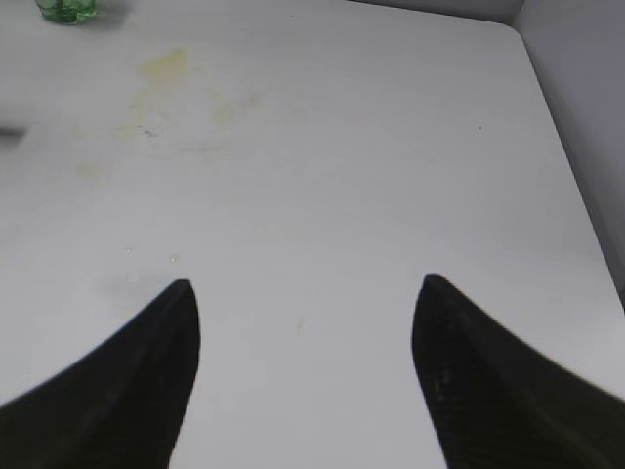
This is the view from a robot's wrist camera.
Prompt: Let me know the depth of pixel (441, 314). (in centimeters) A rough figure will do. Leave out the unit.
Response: 10

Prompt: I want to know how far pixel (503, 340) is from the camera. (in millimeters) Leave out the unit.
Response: 89

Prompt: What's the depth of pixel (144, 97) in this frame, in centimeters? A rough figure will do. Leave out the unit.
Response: 46

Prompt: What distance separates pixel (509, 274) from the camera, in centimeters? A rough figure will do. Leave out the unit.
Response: 39

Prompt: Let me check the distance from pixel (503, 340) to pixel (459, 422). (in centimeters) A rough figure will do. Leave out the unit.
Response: 2

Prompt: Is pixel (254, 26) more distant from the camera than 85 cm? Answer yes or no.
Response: no

